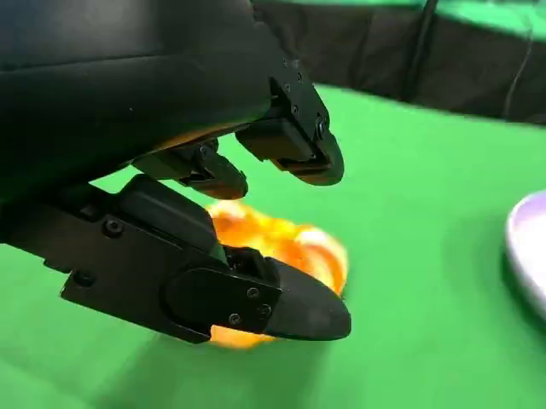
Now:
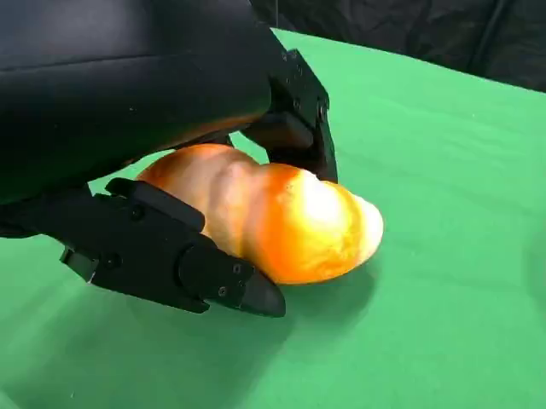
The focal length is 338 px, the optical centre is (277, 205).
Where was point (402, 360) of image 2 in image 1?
[365, 331]
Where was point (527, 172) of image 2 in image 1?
[448, 182]
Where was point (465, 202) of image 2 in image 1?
[403, 211]
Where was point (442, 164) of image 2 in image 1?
[384, 183]
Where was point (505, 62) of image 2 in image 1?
[433, 85]
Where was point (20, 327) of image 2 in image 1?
[77, 348]
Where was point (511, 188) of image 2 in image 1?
[436, 197]
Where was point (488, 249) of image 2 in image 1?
[421, 245]
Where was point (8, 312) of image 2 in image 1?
[64, 338]
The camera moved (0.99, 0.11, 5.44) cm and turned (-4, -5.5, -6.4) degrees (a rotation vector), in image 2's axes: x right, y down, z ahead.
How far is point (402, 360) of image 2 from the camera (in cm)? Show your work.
In image 1: (365, 331)
Lens distortion: small
Without the rotation = (365, 331) rotated by (4, 5.5, 6.4) degrees = (384, 319)
Disparity in y = 319 - 360 = -41 px
Pixels from centre = 319 - 205 = 114 px
Depth = (focal length * move down - pixels from centre * move ahead) / disparity = (338 * 0.11 - 114 * 5.44) / (-41) = (37.18 - 620.16) / (-41) = -582.98 / (-41) = 14.2 cm
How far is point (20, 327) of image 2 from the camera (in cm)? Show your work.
In image 1: (77, 348)
Lens distortion: small
Without the rotation = (77, 348) rotated by (4, 5.5, 6.4) degrees = (110, 295)
Disparity in x = 110 - 20 = 90 px
Pixels from centre = 110 - 277 = -167 px
Depth = (focal length * move right - pixels from centre * move ahead) / disparity = (338 * 0.99 - (-167) * 5.44) / 90 = (334.62 - (-908.48)) / 90 = 1243.1 / 90 = 13.8 cm
